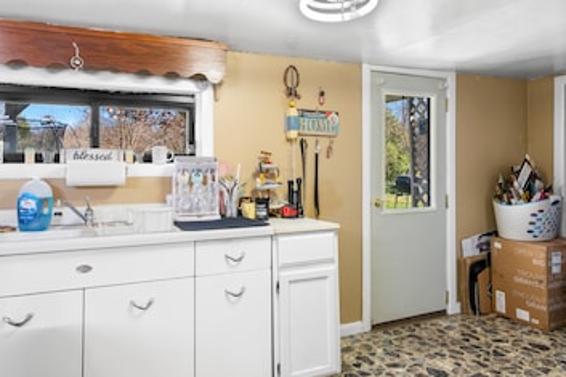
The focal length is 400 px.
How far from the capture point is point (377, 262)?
3.30 meters

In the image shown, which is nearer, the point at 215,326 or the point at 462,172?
the point at 215,326

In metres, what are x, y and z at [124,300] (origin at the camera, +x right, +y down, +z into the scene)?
(-0.75, 0.52, 1.92)

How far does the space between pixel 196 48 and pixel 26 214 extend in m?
1.33

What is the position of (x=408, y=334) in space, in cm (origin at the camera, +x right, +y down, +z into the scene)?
(96, 111, 323)

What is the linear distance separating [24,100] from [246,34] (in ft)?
4.43

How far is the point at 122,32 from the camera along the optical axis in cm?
231

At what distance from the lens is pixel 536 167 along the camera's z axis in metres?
3.82

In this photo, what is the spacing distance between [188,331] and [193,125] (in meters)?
1.30

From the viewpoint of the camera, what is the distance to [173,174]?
2.51 meters

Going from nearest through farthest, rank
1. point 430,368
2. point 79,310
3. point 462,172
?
point 79,310 < point 430,368 < point 462,172

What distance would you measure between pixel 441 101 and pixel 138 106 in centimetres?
251

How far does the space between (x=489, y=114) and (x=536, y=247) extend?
122cm

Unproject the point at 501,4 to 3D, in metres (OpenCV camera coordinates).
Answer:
(1.09, -0.93, 1.98)

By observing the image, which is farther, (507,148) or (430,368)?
(507,148)

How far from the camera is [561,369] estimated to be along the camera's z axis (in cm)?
270

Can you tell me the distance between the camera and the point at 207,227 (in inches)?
86.4

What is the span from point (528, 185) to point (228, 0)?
3.08 metres

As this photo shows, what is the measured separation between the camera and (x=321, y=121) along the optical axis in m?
2.99

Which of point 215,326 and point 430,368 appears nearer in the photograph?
point 215,326

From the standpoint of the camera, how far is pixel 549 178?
3.75m

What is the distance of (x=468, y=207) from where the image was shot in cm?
368

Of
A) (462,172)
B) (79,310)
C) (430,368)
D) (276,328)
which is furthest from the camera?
(462,172)
